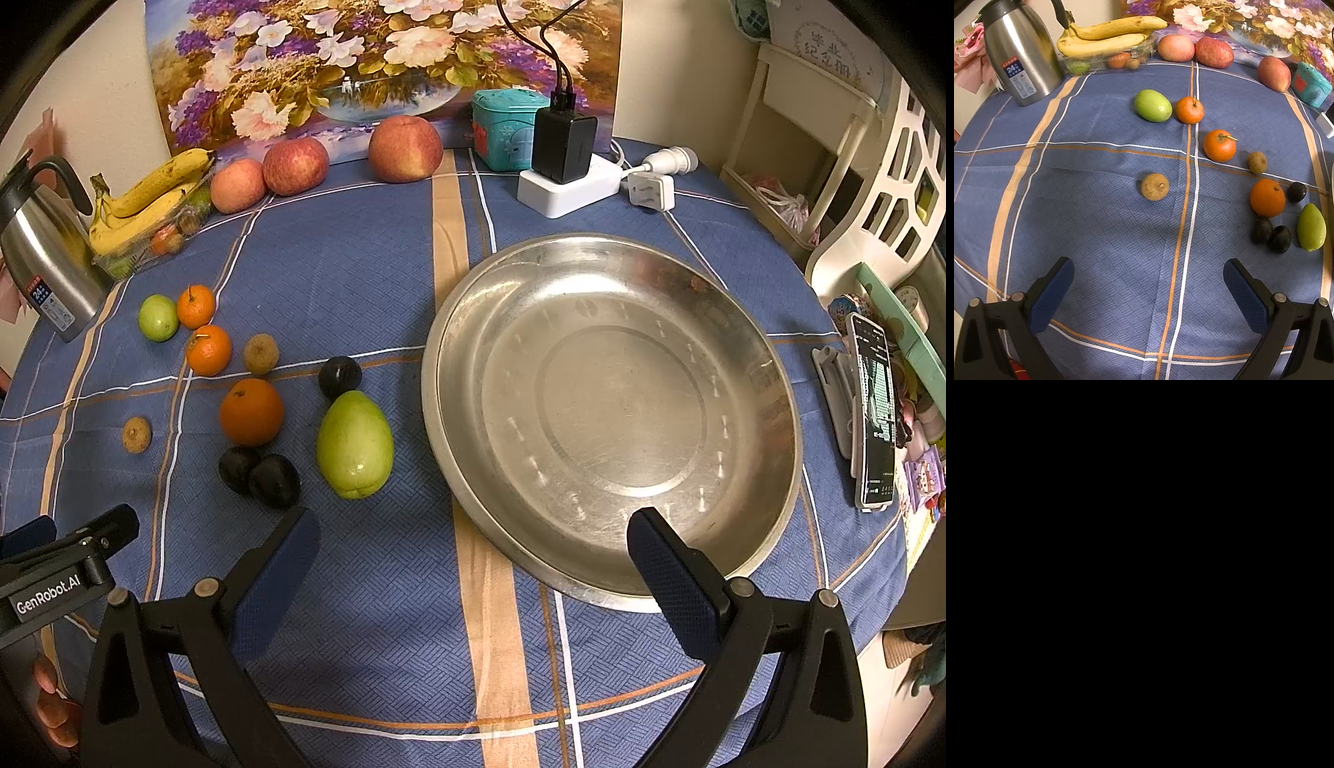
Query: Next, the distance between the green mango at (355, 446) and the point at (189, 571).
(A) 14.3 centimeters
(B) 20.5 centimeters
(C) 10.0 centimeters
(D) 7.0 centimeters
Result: A
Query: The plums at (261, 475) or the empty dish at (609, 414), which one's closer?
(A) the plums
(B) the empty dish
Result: A
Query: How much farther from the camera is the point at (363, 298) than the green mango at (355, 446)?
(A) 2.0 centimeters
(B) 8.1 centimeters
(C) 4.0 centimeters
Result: B
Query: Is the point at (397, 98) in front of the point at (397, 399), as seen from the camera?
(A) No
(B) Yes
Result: A
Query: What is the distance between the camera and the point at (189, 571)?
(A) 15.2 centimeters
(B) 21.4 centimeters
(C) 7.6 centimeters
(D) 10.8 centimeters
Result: A
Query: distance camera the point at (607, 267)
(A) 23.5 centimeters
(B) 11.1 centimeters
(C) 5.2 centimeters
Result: A
